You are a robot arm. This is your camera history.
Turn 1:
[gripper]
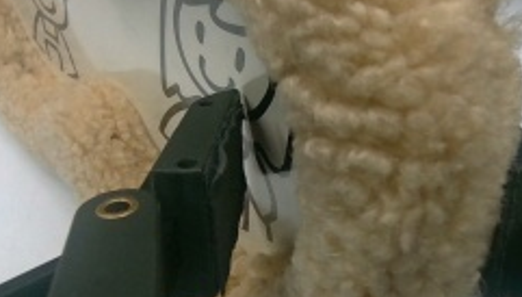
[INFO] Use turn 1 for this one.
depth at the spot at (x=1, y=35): 19.7 cm.
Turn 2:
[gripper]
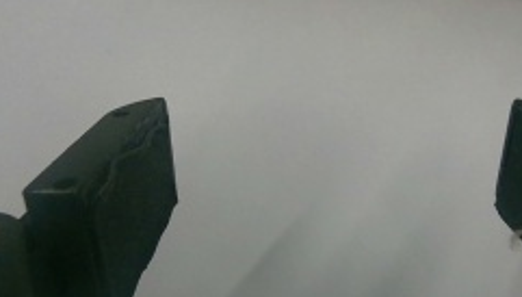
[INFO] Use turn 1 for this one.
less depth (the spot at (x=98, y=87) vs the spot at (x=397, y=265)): The spot at (x=397, y=265).
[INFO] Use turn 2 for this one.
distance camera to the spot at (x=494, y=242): 13.4 cm.
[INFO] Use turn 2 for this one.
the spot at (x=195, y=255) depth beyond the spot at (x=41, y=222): 5.9 cm.
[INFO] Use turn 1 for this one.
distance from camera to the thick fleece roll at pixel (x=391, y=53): 6.3 cm.
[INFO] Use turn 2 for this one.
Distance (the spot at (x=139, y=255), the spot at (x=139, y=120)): 2.6 cm.
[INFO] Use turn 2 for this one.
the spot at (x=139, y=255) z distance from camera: 8.7 cm.
